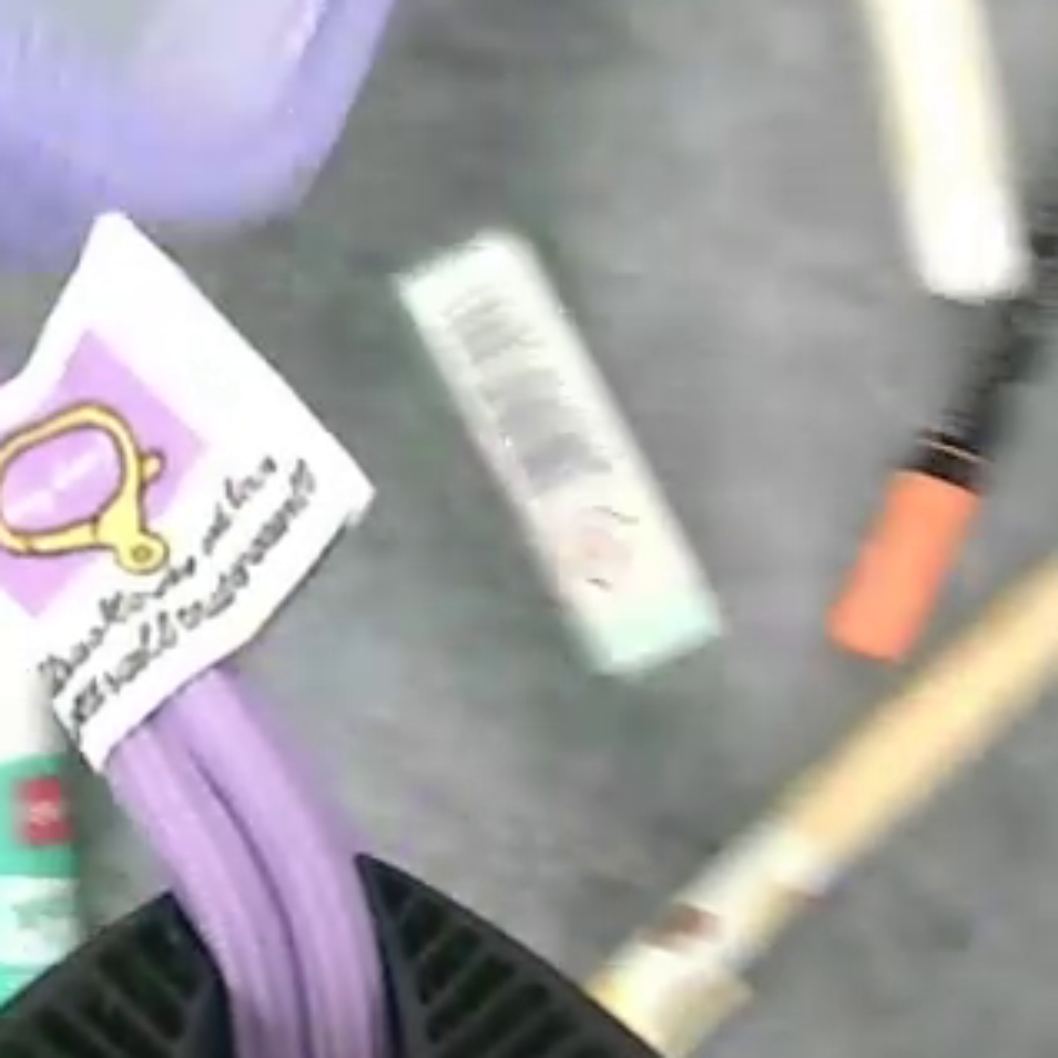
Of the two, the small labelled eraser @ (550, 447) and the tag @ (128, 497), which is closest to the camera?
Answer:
Looks like the tag.
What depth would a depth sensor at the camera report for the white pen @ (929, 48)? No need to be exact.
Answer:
The camera is 8 inches from the white pen @ (929, 48).
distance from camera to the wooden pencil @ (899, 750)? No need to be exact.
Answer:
It's roughly 8 inches from the lens.
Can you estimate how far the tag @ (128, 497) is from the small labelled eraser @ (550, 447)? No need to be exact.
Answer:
Roughly 4 inches.
